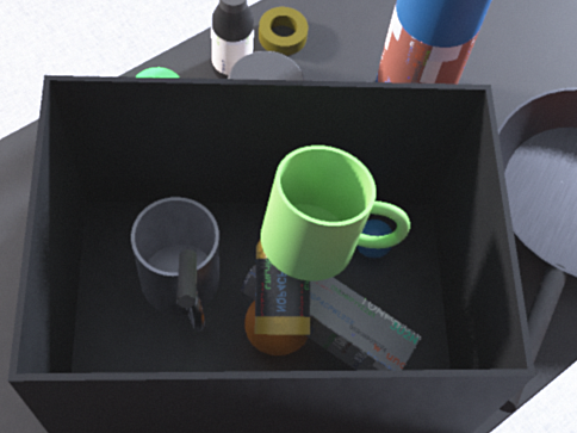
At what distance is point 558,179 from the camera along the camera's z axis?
978mm

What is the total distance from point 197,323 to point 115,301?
116mm

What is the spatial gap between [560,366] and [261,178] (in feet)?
1.17

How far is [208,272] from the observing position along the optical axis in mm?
817

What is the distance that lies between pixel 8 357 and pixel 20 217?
150mm

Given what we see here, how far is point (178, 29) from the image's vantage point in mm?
2200

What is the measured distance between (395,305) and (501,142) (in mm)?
221

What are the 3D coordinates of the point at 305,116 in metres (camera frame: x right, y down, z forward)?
(0.016, -0.090, 0.791)

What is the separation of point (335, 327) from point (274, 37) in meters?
0.39

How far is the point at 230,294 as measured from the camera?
89.2 centimetres

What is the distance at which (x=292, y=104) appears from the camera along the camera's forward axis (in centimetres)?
77.4

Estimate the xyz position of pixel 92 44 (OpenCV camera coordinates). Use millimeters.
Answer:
(-478, -419, 2161)

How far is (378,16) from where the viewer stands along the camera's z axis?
3.509 ft

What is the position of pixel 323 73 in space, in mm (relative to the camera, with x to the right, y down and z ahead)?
(41, -167, 1026)

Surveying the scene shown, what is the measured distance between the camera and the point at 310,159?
0.72 meters

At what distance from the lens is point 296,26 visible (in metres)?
1.04

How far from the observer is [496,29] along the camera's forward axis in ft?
3.52
